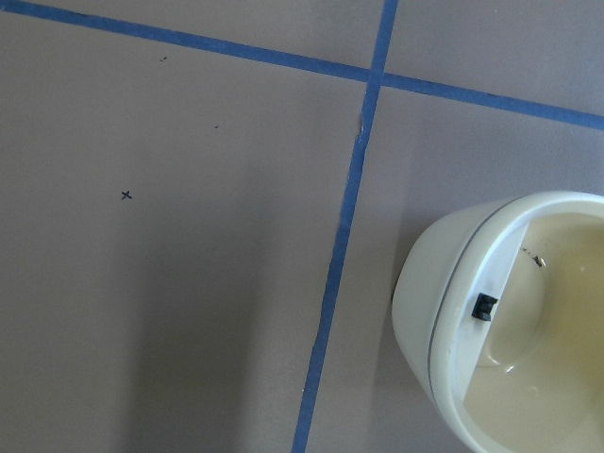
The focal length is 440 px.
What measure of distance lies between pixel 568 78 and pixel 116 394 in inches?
16.52

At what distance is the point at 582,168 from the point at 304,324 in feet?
0.80

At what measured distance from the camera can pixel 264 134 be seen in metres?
0.33

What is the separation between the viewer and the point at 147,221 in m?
0.33

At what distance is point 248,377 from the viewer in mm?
332

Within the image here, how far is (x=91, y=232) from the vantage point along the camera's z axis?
13.05 inches

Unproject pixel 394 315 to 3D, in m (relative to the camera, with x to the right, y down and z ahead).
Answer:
(0.063, 0.063, 0.302)

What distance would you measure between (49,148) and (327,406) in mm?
289

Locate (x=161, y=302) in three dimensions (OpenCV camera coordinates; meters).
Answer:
(-0.108, 0.059, 0.332)

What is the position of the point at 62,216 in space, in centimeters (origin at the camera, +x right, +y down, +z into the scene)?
(-18.3, -0.6, 33.1)

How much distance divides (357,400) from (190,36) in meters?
0.30

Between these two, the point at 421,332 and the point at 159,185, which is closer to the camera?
the point at 421,332

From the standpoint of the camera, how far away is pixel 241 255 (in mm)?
332

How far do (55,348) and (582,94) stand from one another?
0.45 meters

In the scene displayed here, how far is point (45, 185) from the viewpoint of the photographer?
331 millimetres

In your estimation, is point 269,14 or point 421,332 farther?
point 269,14

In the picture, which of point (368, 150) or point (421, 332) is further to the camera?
point (368, 150)

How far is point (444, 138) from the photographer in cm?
33.1

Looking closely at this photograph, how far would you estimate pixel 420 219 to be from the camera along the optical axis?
0.33m

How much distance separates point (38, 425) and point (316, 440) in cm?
21.3

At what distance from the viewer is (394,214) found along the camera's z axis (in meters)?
0.33
